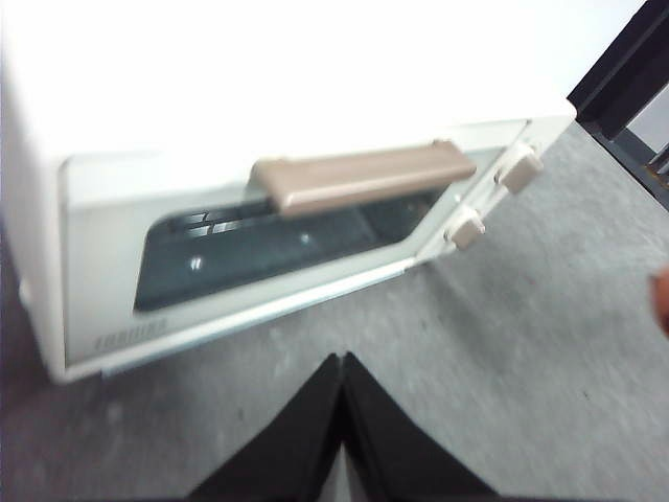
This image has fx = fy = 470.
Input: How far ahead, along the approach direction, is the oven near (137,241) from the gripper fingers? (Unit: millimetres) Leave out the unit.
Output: 99
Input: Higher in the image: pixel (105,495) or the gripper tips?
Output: the gripper tips
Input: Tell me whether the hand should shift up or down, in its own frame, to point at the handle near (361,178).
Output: up
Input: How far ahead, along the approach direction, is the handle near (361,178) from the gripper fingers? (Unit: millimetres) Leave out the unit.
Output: 123
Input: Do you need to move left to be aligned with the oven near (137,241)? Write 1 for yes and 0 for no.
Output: 1
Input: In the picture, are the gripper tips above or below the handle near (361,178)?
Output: below
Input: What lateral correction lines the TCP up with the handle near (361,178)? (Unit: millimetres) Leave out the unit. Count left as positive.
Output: -8
